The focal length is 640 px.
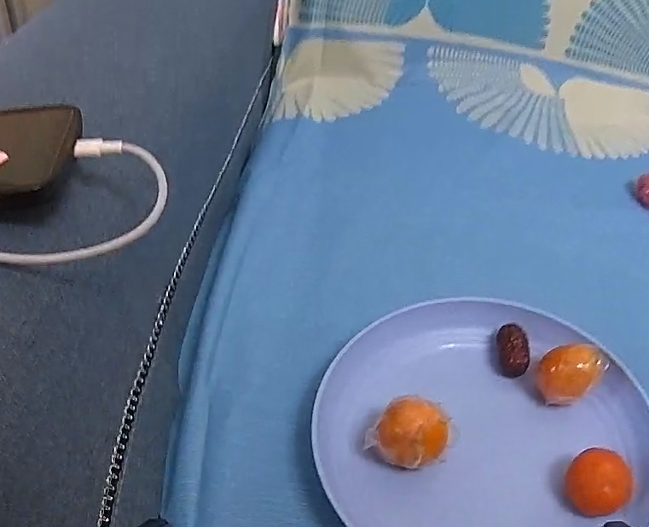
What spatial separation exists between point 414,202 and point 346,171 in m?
0.07

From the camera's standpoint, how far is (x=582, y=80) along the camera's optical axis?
641 millimetres

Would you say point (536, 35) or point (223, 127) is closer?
point (223, 127)

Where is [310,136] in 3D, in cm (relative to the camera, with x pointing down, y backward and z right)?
(-11.7, -57.3, -1.4)

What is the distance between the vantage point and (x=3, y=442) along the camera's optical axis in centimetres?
21.1

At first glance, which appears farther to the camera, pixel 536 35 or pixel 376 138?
pixel 536 35

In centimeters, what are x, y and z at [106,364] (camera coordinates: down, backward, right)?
(4.4, -28.5, -10.4)

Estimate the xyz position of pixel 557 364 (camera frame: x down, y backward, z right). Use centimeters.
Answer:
(5.5, -34.0, 13.2)

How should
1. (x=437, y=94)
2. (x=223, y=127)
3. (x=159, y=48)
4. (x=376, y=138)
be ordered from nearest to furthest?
(x=159, y=48)
(x=223, y=127)
(x=376, y=138)
(x=437, y=94)

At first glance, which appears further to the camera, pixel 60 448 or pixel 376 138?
pixel 376 138

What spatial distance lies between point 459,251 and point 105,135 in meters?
0.26

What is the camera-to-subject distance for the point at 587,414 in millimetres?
342

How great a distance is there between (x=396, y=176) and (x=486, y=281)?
13.8 cm

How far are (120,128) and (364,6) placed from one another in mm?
380

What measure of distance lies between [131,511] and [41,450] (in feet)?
0.20

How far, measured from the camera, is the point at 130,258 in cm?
31.8

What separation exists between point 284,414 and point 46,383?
14.8 cm

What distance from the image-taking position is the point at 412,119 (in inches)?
23.57

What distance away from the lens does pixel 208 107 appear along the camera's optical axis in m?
0.44

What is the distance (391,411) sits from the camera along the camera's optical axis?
313 mm

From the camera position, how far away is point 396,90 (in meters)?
0.64

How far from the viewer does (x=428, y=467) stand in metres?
0.32

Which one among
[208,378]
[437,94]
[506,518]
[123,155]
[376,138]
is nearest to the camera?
[506,518]
